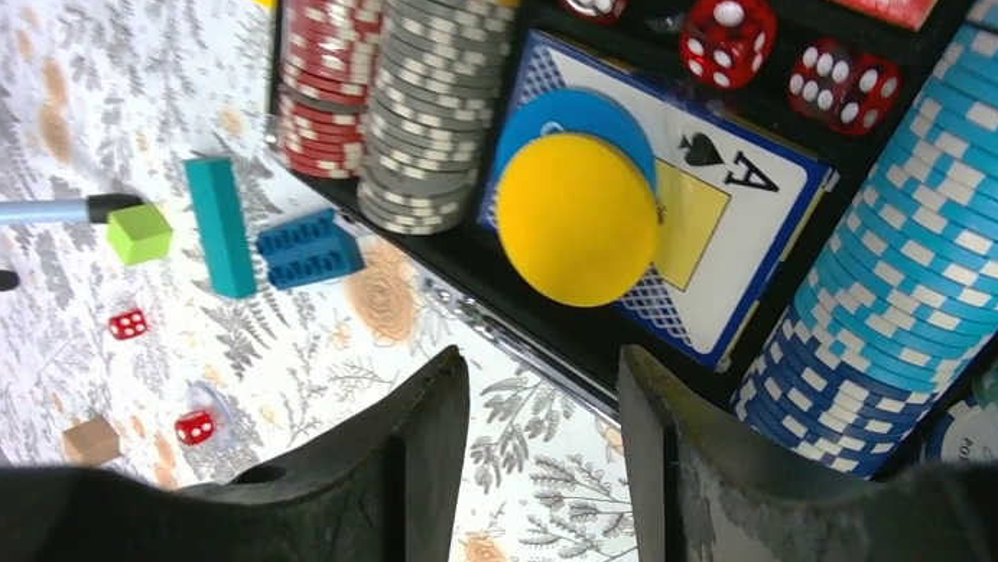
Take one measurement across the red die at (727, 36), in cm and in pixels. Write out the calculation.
Physical span ≈ 2.3 cm
Edge pixels: (686, 16), (768, 57)
Apparent span = √((768 − 686)² + (57 − 16)²) = 92 px
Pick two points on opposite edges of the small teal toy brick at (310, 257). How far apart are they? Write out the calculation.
Physical span ≈ 3.1 cm
Edge pixels: (297, 218), (318, 281)
Apparent span = √((318 − 297)² + (281 − 218)²) = 66 px
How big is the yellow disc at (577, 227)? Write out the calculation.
Physical span ≈ 4.9 cm
Edge pixels: (577, 135), (577, 305)
Apparent span = 305 − 135 = 170 px
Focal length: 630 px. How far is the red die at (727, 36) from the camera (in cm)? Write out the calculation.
Distance = focal length × physical span / apparent span = 630 × 2.3 / 92 = 15.8 cm
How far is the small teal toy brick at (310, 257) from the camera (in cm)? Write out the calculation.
Distance = focal length × physical span / apparent span = 630 × 3.1 / 66 = 29.6 cm
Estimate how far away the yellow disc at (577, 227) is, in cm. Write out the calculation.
Distance = focal length × physical span / apparent span = 630 × 4.9 / 170 = 18.2 cm
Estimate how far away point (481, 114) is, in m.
0.192
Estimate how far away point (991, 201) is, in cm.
11.5
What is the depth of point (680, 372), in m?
0.186
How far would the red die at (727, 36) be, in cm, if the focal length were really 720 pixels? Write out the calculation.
Distance = focal length × physical span / apparent span = 720 × 2.3 / 92 = 18.0 cm
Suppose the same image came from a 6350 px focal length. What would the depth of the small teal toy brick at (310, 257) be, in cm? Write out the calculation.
Distance = focal length × physical span / apparent span = 6350 × 3.1 / 66 = 298.3 cm
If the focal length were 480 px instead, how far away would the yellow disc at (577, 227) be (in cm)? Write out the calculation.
Distance = focal length × physical span / apparent span = 480 × 4.9 / 170 = 13.8 cm
